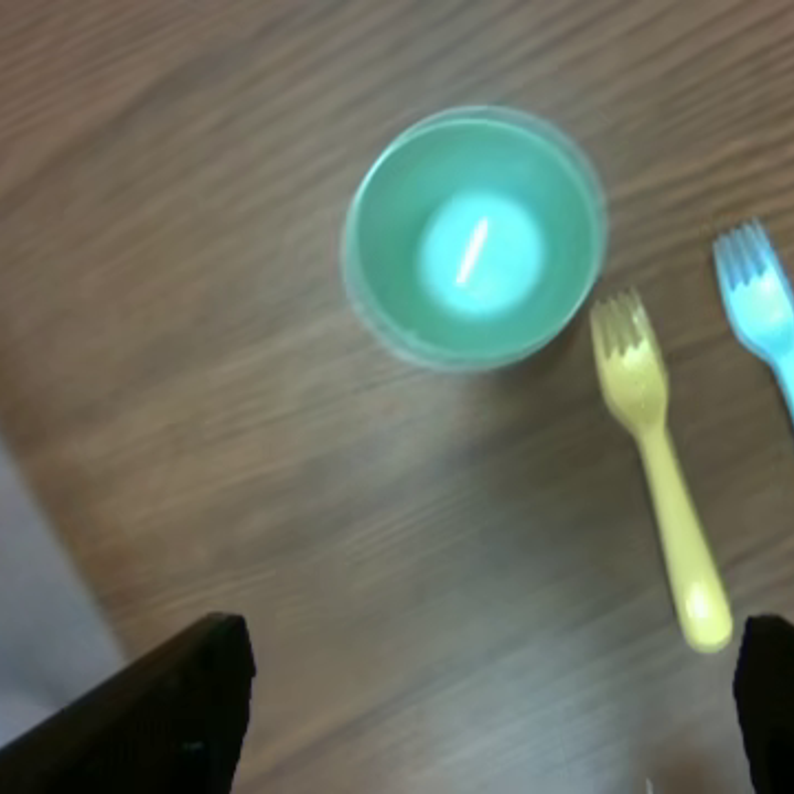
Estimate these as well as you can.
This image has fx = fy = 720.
Input: If the gripper must avoid moving toward the yellow fork near <627, 349>, should it shift right or left in the camera image?
Output: left
Input: For the yellow fork near <627, 349> to have a larger x coordinate than the pale blue fork near <759, 301>, which way must the x-axis increase across the image: left or right?
Output: left
Input: Hit the pale blue fork near <759, 301> sideways toward the farthest side edge of the frame. Which way is that, left or right?
Output: left
